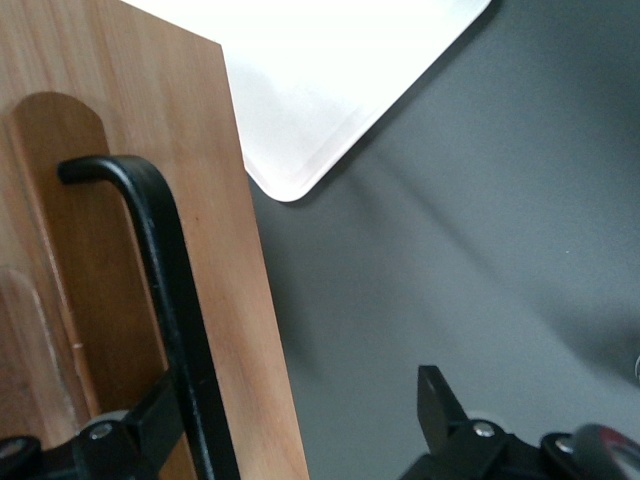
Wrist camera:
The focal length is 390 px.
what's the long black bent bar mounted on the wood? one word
handle
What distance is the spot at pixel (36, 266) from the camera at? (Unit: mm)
about 109 millimeters
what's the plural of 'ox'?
oxen
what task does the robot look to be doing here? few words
probably opening or closing something wooden
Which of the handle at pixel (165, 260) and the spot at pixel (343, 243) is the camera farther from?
the spot at pixel (343, 243)
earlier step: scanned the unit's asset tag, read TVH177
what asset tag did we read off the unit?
TVH177
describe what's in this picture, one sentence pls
A close-up of a wooden panel with a black handle on it, next to a white round-cornered panel and a plain grey surface, with black gripper parts along the bottom edge.
